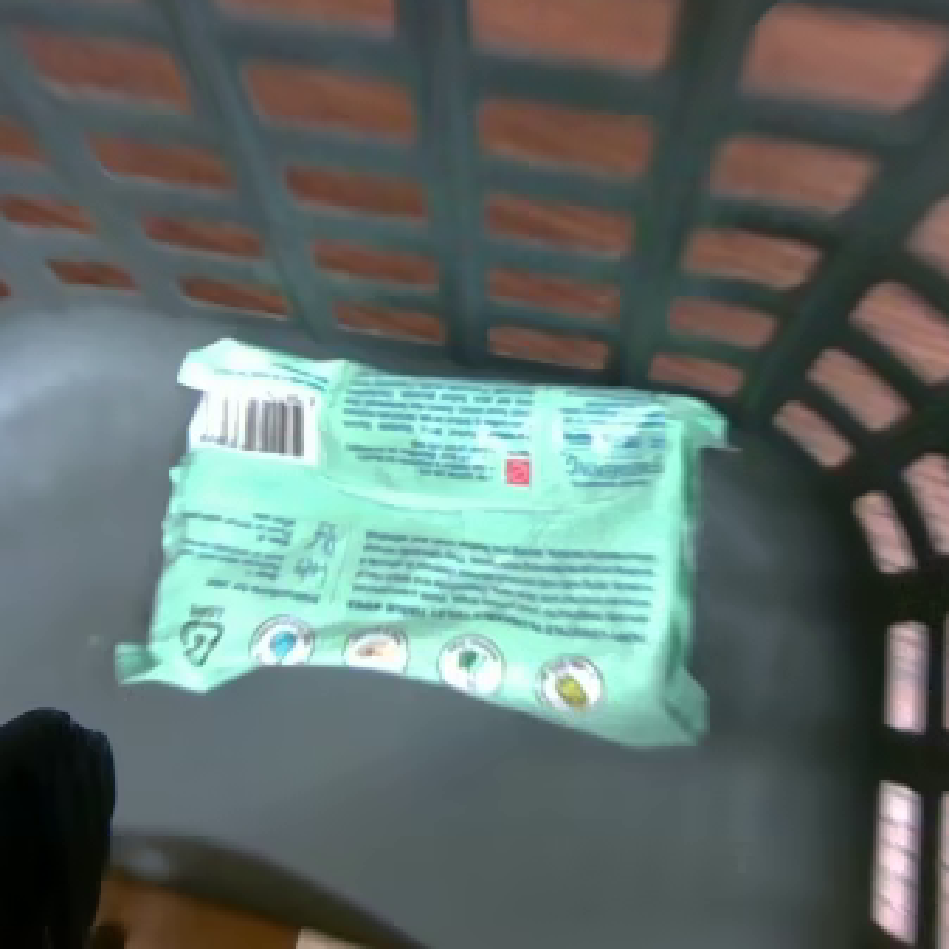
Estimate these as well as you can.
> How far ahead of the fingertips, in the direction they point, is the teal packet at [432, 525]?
93 millimetres.
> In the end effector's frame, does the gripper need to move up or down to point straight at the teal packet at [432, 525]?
Down.
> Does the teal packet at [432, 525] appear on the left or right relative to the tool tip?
Left.
